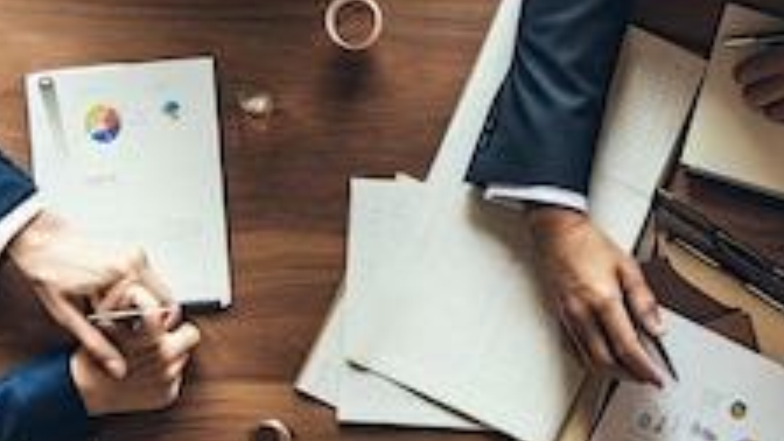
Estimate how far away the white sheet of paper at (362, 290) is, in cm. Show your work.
Edge pixels: (392, 178), (392, 428)
True span: about 24.8 cm
Span in pixels = 428 - 178 = 250 px
Focal length: about 1760 px
Distance from the camera = focal length * true span / span in pixels = 1760 * 24.8 / 250 = 174.6 cm
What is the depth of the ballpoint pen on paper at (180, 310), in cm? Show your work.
Edge pixels: (87, 318), (225, 307)
True span: about 13.2 cm
Span in pixels = sqrt((225 - 87)^2 + (318 - 307)^2) = 138 px
Distance from the camera = focal length * true span / span in pixels = 1760 * 13.2 / 138 = 168.3 cm
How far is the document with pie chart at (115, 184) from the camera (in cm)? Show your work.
Edge pixels: (199, 55), (199, 312)
True span: about 25.7 cm
Span in pixels = 312 - 55 = 257 px
Distance from the camera = focal length * true span / span in pixels = 1760 * 25.7 / 257 = 176.0 cm
